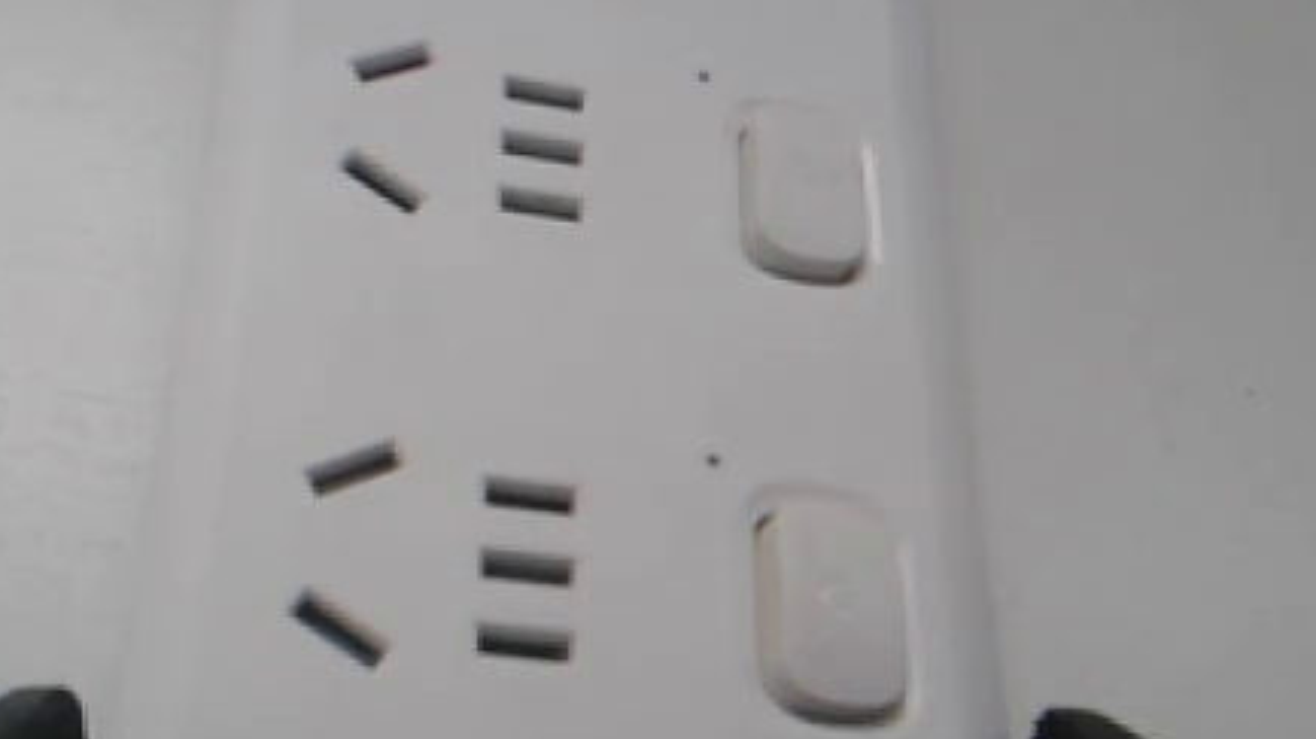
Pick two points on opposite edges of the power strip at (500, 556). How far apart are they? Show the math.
Physical size ~ 6.0 cm
Opposite edges: (153, 556), (980, 556)
Apparent size = 980 - 153 = 827 px
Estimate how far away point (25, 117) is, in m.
0.140
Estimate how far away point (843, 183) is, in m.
0.123
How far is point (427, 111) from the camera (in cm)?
11.5
